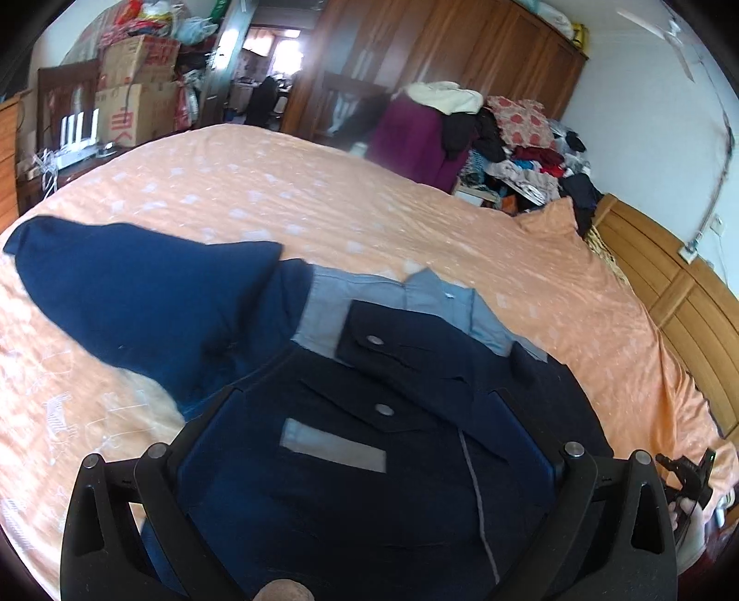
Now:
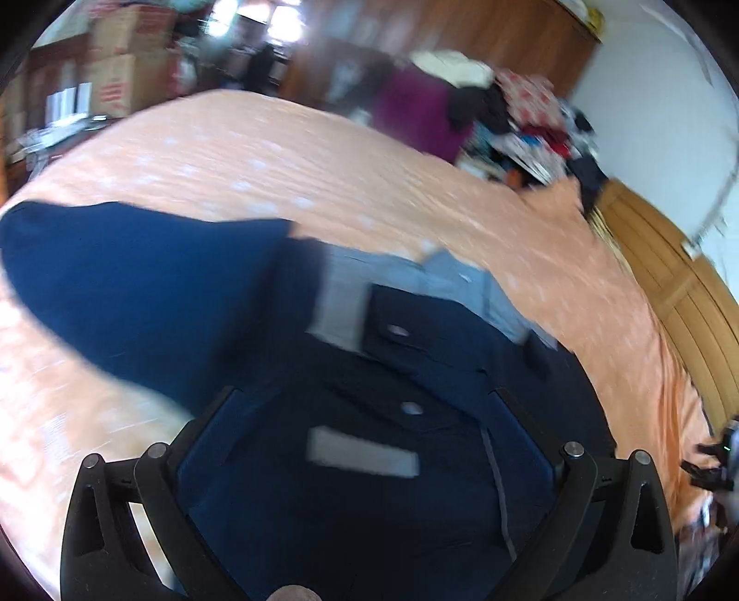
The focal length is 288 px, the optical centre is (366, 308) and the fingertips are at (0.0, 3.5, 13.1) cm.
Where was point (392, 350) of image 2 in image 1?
[370, 357]
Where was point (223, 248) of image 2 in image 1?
[217, 265]
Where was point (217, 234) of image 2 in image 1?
[212, 254]
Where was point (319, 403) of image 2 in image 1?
[296, 402]
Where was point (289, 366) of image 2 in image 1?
[271, 368]
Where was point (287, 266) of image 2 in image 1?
[275, 284]
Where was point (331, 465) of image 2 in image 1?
[303, 457]
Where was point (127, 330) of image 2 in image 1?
[129, 328]
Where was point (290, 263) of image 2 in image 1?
[278, 281]
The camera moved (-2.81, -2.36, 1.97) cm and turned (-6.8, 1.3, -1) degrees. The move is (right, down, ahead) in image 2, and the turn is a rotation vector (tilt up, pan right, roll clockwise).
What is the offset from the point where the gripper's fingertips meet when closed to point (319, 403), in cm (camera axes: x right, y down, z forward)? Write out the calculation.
Match in image 1: (296, 402)
Lens distortion: small
With the camera's turn undone = (296, 402) rotated by (6.8, -1.3, 1) degrees = (290, 365)
Parallax in y = 365 - 403 = -38 px
Pixels from centre = 365 - 308 = 57 px
Depth = (focal length · move down - pixels from centre · move ahead) / parallax = (288 · (-2.36) - 57 · 1.97) / (-38) = (-679.68 - 112.29) / (-38) = -791.97 / (-38) = 20.8 cm
Right of the camera ≈ -3.6 cm
Down from the camera ≈ 7.2 cm
Offset = (right, down, depth) - fingertips = (-3.6, 7.2, 20.8) - (0.0, 3.5, 13.1) = (-3.6, 3.7, 7.7) cm
Would the fingertips close on that exact spot? no
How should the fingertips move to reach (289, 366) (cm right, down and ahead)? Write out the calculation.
Match in image 1: (271, 368)
Lens distortion: small
With the camera's turn undone = (271, 368) rotated by (6.8, -1.3, 1) degrees = (265, 332)
Parallax in y = 332 - 366 = -34 px
Pixels from centre = 332 - 308 = 24 px
Depth = (focal length · move down - pixels from centre · move ahead) / parallax = (288 · (-2.36) - 24 · 1.97) / (-34) = (-679.68 - 47.28) / (-34) = -726.96 / (-34) = 21.4 cm
Right of the camera ≈ -6.0 cm
Down from the camera ≈ 4.5 cm
Offset = (right, down, depth) - fingertips = (-6.0, 4.5, 21.4) - (0.0, 3.5, 13.1) = (-6.0, 1.0, 8.3) cm
Would the fingertips close on that exact spot? no
